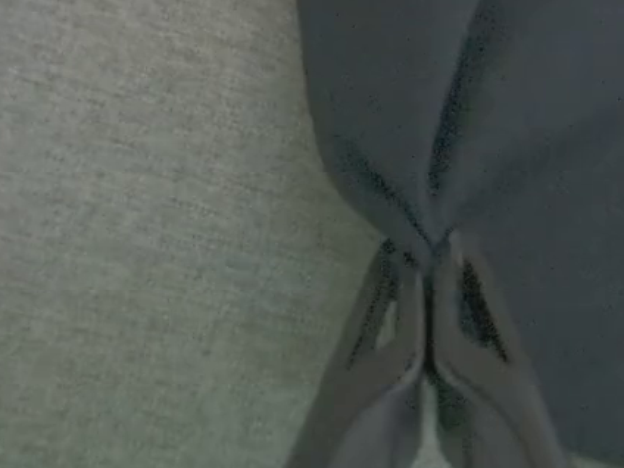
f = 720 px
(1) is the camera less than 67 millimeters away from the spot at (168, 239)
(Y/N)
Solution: N
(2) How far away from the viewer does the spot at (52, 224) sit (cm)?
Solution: 13.8 centimeters
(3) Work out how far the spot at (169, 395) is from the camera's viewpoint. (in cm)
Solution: 13.8 centimeters
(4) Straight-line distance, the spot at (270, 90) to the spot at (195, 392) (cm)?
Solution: 6.1 centimeters
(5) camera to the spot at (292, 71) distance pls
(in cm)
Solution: 15.1 centimeters
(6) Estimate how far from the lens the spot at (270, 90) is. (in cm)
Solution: 15.0 centimeters
